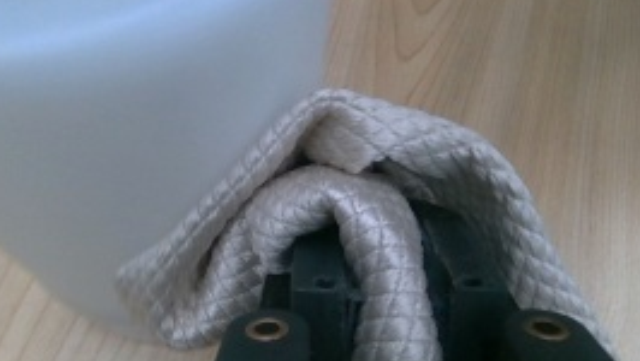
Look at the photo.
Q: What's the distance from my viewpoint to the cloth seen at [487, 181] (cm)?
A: 9.0 centimetres
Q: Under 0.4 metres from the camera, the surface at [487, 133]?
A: yes
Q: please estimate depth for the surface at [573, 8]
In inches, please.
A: 9.5 inches
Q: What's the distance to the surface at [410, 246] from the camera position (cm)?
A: 8.4 centimetres
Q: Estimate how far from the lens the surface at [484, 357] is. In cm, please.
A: 7.4 centimetres
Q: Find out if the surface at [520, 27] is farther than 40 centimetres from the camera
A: no
